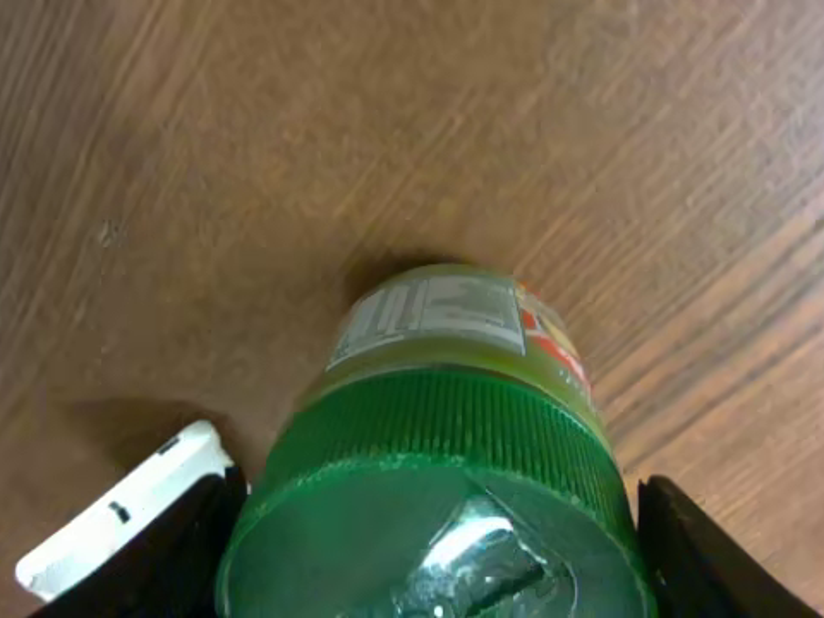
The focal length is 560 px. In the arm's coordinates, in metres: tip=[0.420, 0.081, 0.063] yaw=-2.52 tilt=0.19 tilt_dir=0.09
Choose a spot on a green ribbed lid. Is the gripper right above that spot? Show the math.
Green ribbed lid: at (418, 438)
Going straight down, the gripper lands at: (424, 511)
Error right in the picture ≈ 0.001 m
Error up in the picture ≈ 0.022 m
Picture right, in the arm's axes = (cos(yaw), sin(yaw)) = (cos(-2.52), sin(-2.52)) = (-0.813, -0.582)
Picture up, in the arm's axes = (-sin(yaw), cos(yaw)) = (0.582, -0.813)
Move = error right × picture right + error up × picture up = 0.001 × (-0.813, -0.582) + 0.022 × (0.582, -0.813) = (0.012, -0.018) m
Target = tip + move = (0.420, 0.081) + (0.012, -0.018) = (0.432, 0.063) m
Distance to move = √(0.012² + (-0.018)²) = 0.022 m
Lined up (within 0.02 m)? 0.022 ≥ 0.02, so no
